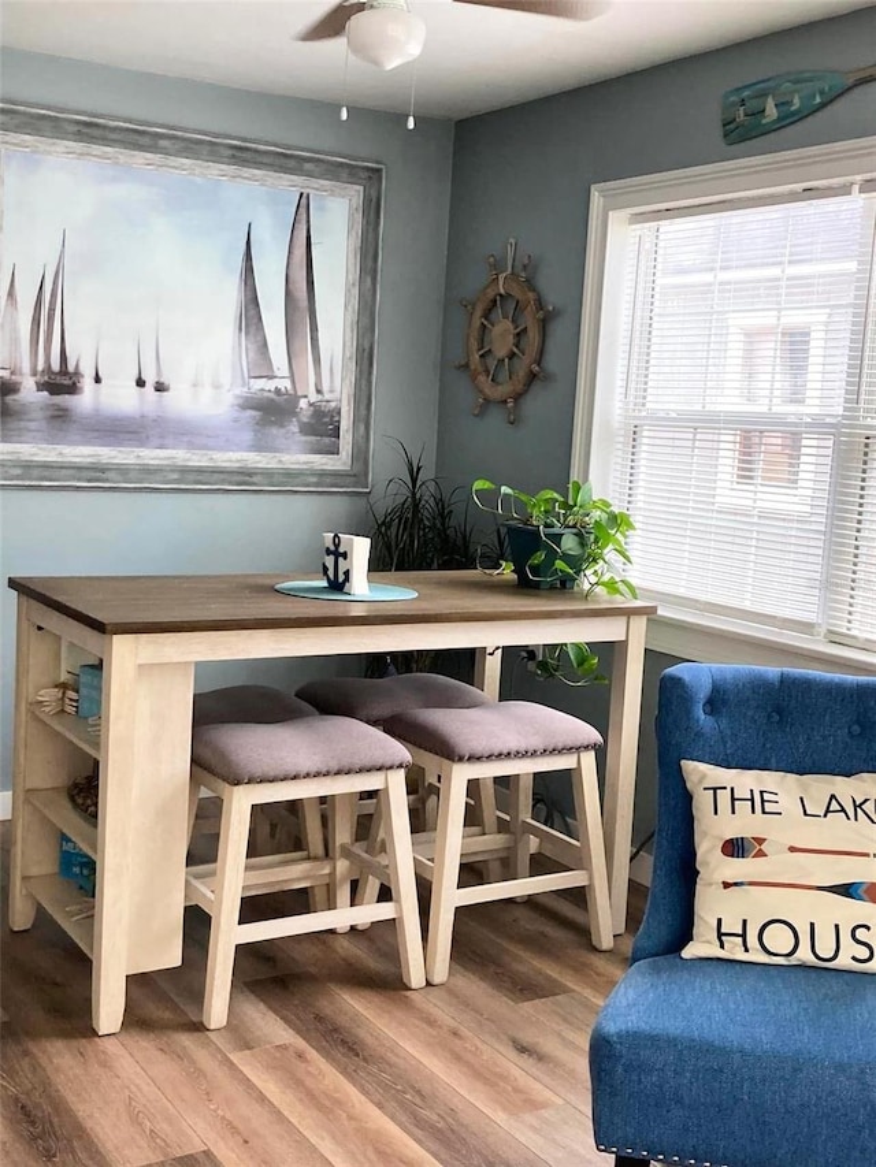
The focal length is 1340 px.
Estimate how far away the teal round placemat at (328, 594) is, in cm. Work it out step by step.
Edge pixels: (274, 588), (417, 594)
Physical span ≈ 35.8 cm
Span in pixels = sqrt((417 - 274)^2 + (594 - 588)^2) = 143 px
Depth = focal length * physical span / span in pixels = 1340 * 35.8 / 143 = 335.5 cm
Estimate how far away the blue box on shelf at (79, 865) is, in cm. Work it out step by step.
Edge pixels: (61, 834), (94, 896)
Physical span ≈ 16.8 cm
Span in pixels = sqrt((94 - 61)^2 + (896 - 834)^2) = 70 px
Depth = focal length * physical span / span in pixels = 1340 * 16.8 / 70 = 321.6 cm
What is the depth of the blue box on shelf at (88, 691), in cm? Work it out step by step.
Edge pixels: (89, 663), (89, 719)
Physical span ≈ 12.8 cm
Span in pixels = 719 - 663 = 56 px
Depth = focal length * physical span / span in pixels = 1340 * 12.8 / 56 = 306.3 cm
